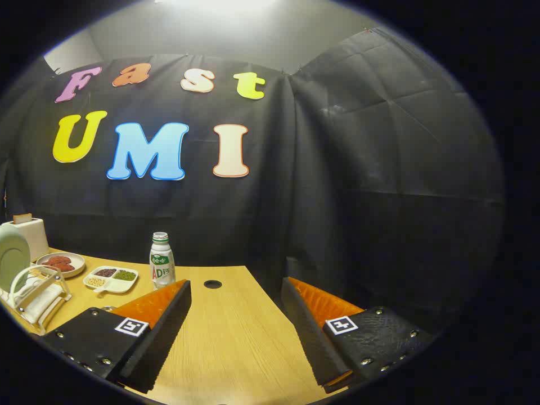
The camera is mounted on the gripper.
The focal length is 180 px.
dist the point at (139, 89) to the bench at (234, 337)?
47.8 in
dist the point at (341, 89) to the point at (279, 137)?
17.8 in
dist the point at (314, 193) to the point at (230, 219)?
15.3 in
